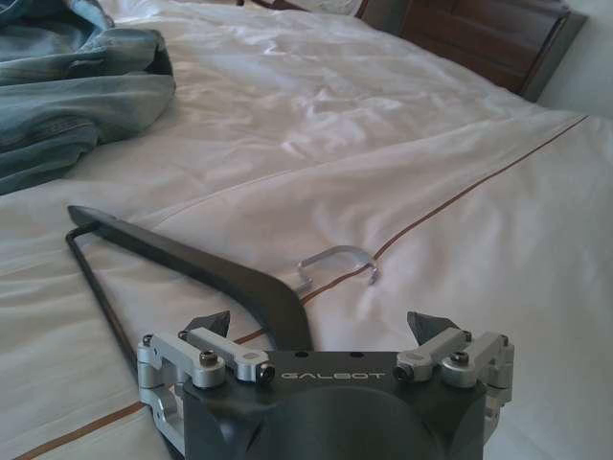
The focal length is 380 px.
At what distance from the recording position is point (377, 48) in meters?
1.369

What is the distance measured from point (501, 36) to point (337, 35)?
188.7cm

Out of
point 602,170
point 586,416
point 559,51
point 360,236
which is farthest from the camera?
point 559,51

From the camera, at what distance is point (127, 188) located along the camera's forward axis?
0.447 meters

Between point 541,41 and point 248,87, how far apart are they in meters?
2.525

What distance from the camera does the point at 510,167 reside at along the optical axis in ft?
1.963

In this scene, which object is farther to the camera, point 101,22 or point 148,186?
point 101,22

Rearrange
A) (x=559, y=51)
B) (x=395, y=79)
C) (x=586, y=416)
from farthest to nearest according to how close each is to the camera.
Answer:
1. (x=559, y=51)
2. (x=395, y=79)
3. (x=586, y=416)

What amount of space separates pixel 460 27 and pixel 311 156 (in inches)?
111.38

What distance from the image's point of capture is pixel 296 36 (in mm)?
1178

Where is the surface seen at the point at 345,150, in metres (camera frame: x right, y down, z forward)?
(0.074, -0.139, 0.640)

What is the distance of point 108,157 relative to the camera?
19.66 inches

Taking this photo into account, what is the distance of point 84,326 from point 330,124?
565 mm

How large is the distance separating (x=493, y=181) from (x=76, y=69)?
24.71 inches

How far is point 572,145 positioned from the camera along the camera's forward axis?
0.773m

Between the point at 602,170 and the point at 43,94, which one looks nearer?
the point at 43,94

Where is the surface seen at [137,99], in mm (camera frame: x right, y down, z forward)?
(-241, -196, 546)

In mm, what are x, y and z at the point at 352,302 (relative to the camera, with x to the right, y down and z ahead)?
(44, 60, 321)

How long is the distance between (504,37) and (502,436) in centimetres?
305.3

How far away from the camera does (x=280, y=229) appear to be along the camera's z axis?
1.275 ft

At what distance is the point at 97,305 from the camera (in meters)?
0.302

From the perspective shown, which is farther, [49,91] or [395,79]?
[395,79]

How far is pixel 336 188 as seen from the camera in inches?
18.00
